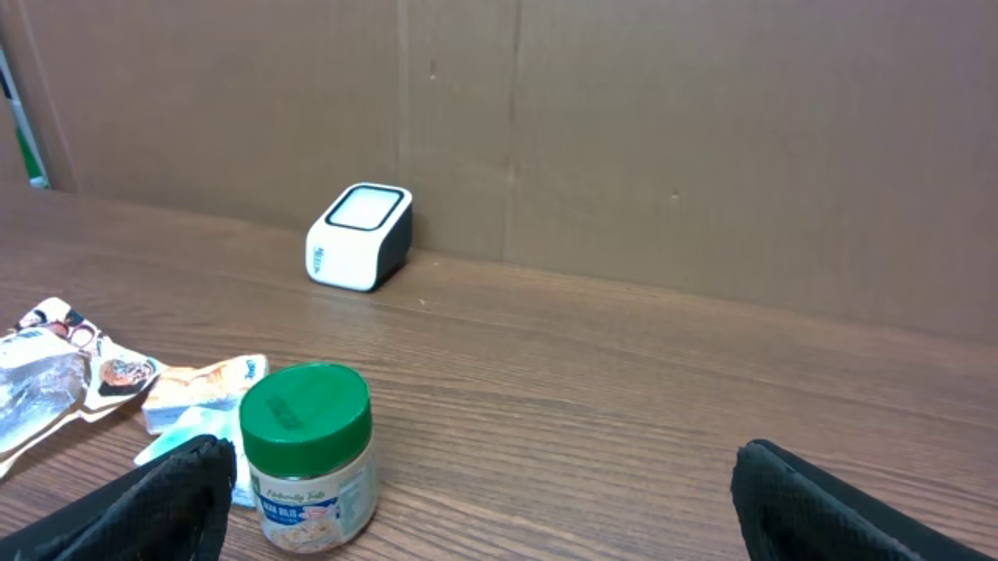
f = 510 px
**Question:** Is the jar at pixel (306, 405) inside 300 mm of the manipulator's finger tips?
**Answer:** yes

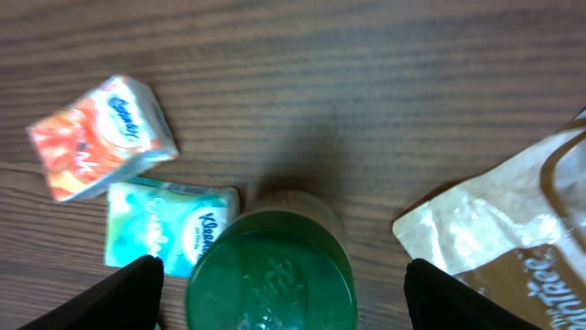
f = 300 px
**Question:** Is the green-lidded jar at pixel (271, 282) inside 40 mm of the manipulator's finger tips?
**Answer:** yes

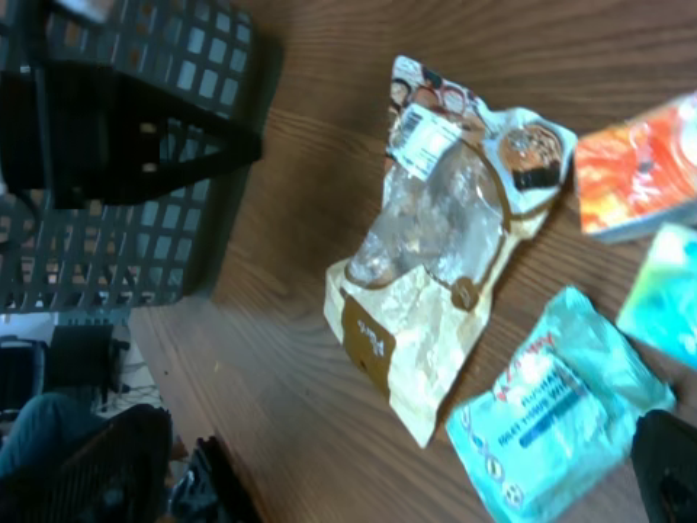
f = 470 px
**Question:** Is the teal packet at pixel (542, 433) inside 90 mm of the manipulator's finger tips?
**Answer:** no

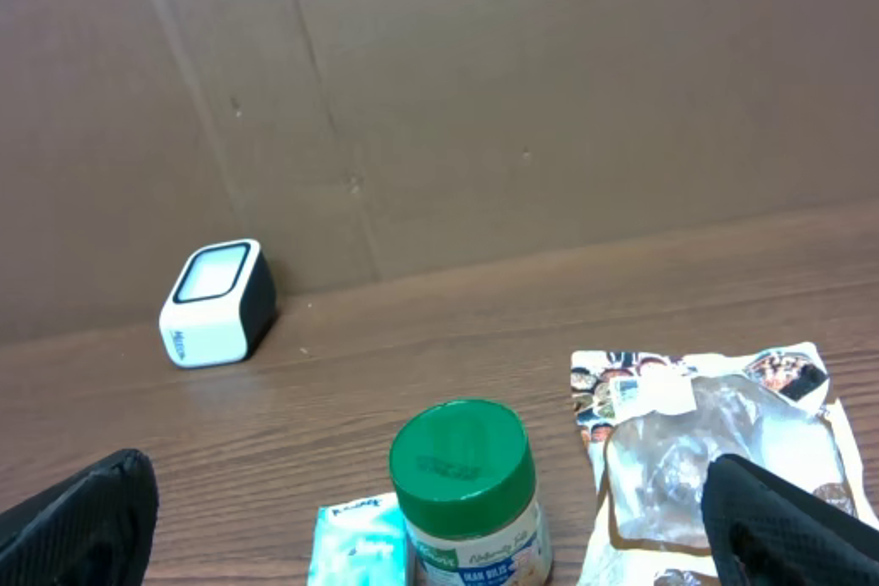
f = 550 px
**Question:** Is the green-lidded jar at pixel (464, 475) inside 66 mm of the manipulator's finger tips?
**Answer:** no

